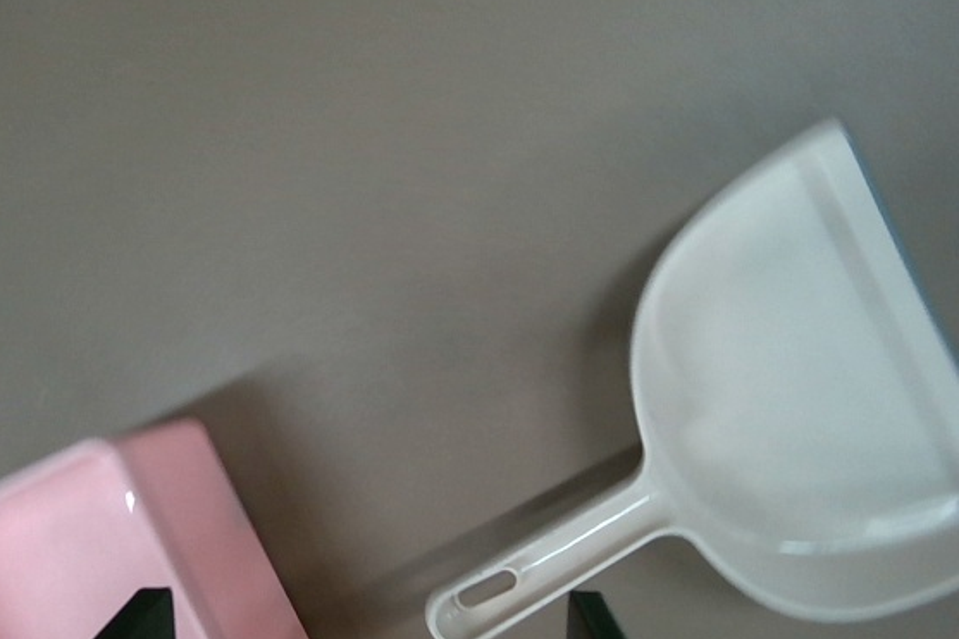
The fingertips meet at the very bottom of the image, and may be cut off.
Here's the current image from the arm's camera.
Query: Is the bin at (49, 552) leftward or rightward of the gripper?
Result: Left, that's it.
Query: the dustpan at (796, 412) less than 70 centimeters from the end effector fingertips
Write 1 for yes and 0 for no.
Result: 1
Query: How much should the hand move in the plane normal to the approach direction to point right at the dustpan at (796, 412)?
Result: The gripper should go 21.8 centimeters right and 2.6 centimeters up.
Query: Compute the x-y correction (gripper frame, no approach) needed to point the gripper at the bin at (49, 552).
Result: The sideways and vertical offset from the gripper's axis to the bin at (49, 552) is 23.3 centimeters left and 7.8 centimeters down.
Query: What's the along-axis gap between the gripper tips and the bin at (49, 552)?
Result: About 27.1 centimeters along the axis.
